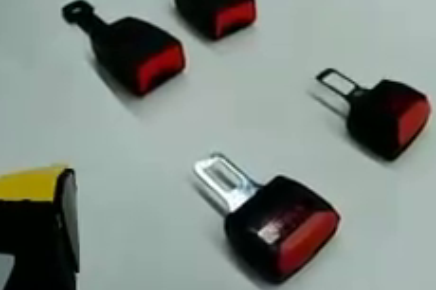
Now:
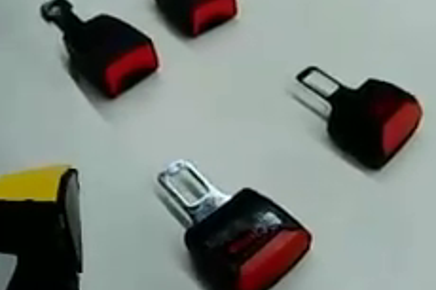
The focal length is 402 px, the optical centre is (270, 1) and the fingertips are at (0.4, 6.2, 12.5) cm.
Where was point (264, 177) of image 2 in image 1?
[291, 167]
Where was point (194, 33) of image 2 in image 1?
[216, 36]
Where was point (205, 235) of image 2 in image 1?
[245, 219]
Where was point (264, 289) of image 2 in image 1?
[300, 266]
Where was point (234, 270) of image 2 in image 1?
[273, 249]
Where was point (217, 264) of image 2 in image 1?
[256, 245]
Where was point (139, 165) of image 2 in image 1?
[171, 158]
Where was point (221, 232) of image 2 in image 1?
[260, 215]
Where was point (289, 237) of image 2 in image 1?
[321, 218]
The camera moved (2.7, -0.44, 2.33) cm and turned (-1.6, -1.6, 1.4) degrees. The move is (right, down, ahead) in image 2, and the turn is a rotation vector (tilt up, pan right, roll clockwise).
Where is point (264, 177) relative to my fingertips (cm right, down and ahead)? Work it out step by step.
Match in image 1: (291, 167)
Lens distortion: large, but it mostly cancels out here
Without the rotation = (291, 167) rotated by (1.6, 1.6, -1.4) degrees = (306, 154)
Parallax in x = 306 - 264 = 42 px
Pixels from centre = 306 - 270 = 36 px
Depth = (focal length * move right - pixels from centre * move ahead) / parallax = (402 * 2.7 - 36 * 2.33) / 42 = (1085.4 - 83.88) / 42 = 1001.52 / 42 = 23.8 cm
Right of the camera: about -0.4 cm
Down from the camera: about 11.2 cm
Offset = (right, down, depth) - fingertips = (-0.4, 11.2, 23.8) - (0.4, 6.2, 12.5) = (-0.8, 5.0, 11.3) cm
Would the fingertips close on that exact spot? no
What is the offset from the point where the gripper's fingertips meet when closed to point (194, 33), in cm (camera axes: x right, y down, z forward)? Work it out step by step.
Match in image 1: (216, 36)
Lens distortion: small
Without the rotation = (216, 36) rotated by (1.6, 1.6, -1.4) degrees = (228, 26)
Parallax in x = 228 - 194 = 34 px
Pixels from centre = 228 - 270 = -42 px
Depth = (focal length * move right - pixels from centre * move ahead) / parallax = (402 * 2.7 - (-42) * 2.33) / 34 = (1085.4 - (-97.86)) / 34 = 1183.26 / 34 = 34.8 cm
Right of the camera = (x - centre x) * depth / focal length = (194 - 270) * 34.8 / 402 = -6.6 cm
Down from the camera = (y - centre y) * depth / focal length = (33 - 1) * 34.8 / 402 = 2.8 cm
Offset = (right, down, depth) - fingertips = (-6.6, 2.8, 34.8) - (0.4, 6.2, 12.5) = (-7.0, -3.4, 22.3) cm
Would the fingertips close on that exact spot? no
